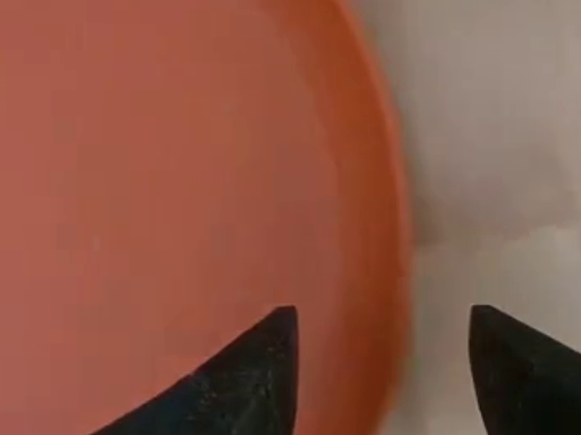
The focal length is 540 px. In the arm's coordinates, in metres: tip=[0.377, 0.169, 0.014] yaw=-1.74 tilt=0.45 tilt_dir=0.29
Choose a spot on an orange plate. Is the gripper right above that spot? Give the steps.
Orange plate: at (104, 155)
Where the gripper would land: (397, 317)
Error right in the picture ≈ -0.074 m
Error up in the picture ≈ 0.039 m
Picture right, in the arm's axes = (cos(yaw), sin(yaw)) = (cos(-1.74), sin(-1.74)) = (-0.168, -0.986)
Picture up, in the arm's axes = (-sin(yaw), cos(yaw)) = (0.986, -0.168)
Move = error right × picture right + error up × picture up = -0.074 × (-0.168, -0.986) + 0.039 × (0.986, -0.168) = (0.051, 0.066) m
Goal = tip + move = (0.377, 0.169) + (0.051, 0.066) = (0.428, 0.235) m
Length of the move = √(0.051² + 0.066²) = 0.083 m
Lined up (within 0.02 m)? 0.083 ≥ 0.02, so no
